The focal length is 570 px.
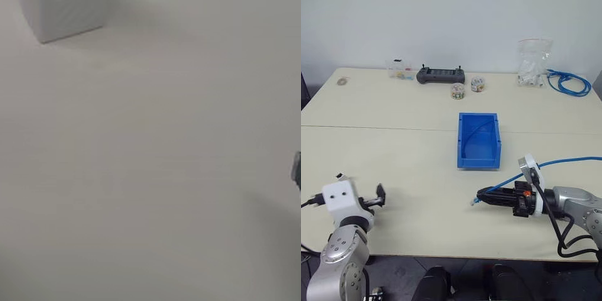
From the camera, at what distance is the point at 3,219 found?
0.12 m

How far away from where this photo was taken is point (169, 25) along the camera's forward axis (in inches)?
6.43

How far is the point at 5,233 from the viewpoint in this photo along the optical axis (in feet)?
0.38

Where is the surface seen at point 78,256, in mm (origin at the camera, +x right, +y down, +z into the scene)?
(-14, 21, 115)

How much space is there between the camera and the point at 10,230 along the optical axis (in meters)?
0.12

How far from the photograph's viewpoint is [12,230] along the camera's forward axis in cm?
11.7

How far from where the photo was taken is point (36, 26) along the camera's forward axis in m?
0.15

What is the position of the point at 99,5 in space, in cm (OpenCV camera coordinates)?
(-1.4, -3.9, 15.1)

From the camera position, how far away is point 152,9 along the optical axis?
16.6cm

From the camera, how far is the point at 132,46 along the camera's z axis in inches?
6.21

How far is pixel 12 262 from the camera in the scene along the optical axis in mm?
112
